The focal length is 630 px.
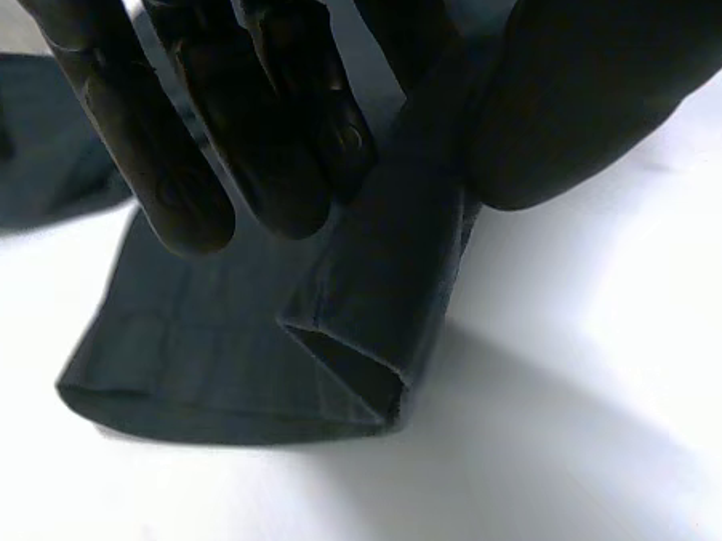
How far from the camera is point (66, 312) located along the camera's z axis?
0.355 m

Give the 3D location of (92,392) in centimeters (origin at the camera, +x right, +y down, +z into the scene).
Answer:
(-12.7, 5.8, 29.8)

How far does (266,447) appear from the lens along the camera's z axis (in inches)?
9.57

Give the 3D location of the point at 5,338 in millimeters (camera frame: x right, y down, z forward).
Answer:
(-208, 40, 368)

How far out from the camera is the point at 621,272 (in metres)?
0.226

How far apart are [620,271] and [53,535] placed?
25.3cm

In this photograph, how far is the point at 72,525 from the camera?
0.266m

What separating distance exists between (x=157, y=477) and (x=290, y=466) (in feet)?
0.200

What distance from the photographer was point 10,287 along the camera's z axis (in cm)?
40.2

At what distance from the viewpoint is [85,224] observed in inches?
15.82

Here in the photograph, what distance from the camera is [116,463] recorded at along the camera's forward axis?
0.893 feet

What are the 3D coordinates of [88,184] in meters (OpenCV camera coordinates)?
(-0.183, -0.058, 0.421)

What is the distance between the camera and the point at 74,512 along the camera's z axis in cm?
26.9

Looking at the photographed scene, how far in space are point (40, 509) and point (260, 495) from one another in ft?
0.380

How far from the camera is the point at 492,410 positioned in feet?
0.715
